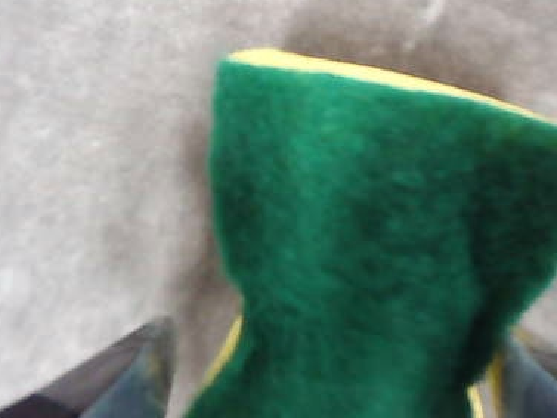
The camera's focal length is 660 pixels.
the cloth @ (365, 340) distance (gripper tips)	21 millimetres.
